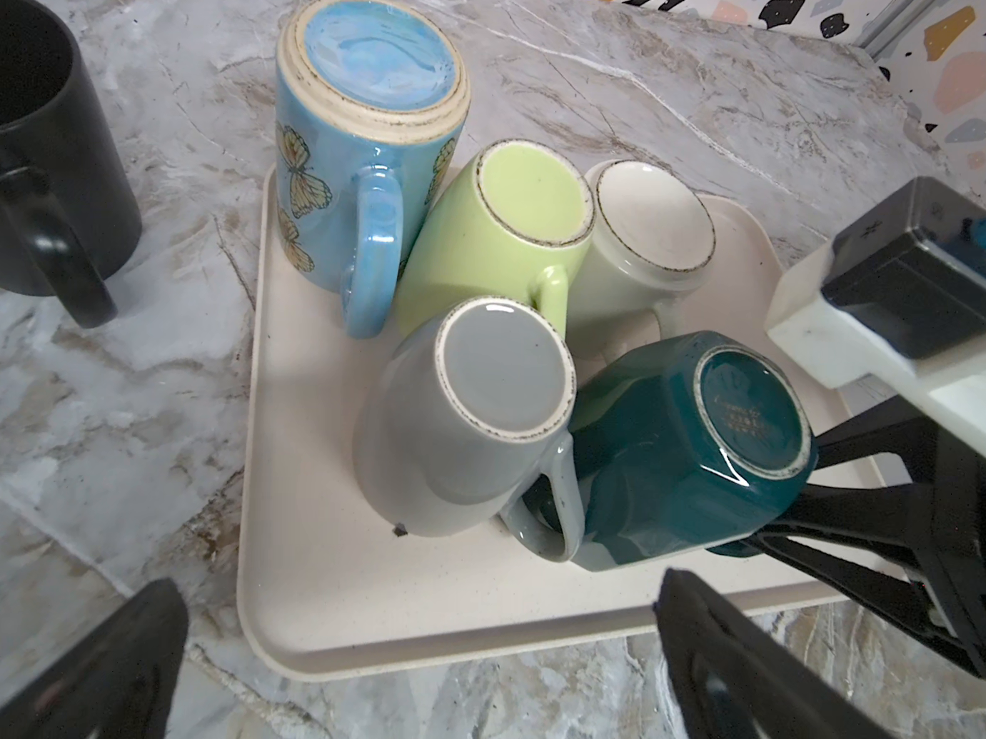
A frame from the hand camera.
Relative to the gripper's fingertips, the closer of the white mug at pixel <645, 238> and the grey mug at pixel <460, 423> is the grey mug.
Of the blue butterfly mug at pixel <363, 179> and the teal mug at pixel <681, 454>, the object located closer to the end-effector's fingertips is the teal mug.
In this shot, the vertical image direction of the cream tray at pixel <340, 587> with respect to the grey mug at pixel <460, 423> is down.
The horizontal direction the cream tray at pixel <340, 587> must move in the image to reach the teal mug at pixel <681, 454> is right.
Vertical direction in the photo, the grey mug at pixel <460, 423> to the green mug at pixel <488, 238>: up.
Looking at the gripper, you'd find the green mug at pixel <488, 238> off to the right in this shot.
